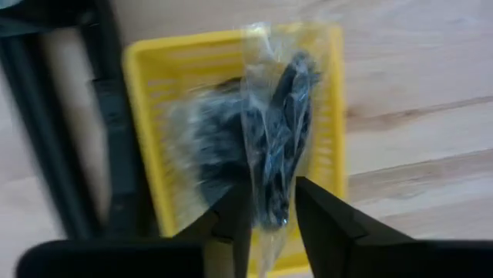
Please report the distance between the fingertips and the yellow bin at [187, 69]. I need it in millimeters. 112 mm
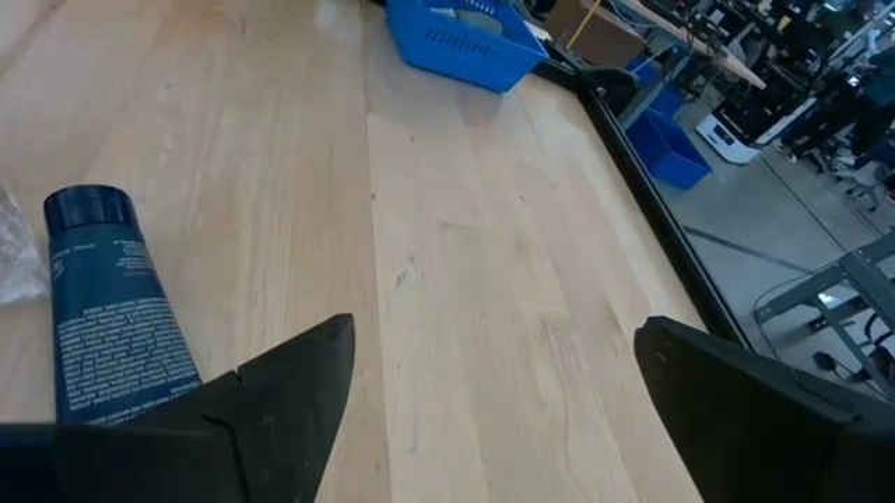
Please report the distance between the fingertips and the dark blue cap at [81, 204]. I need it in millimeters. 164 mm
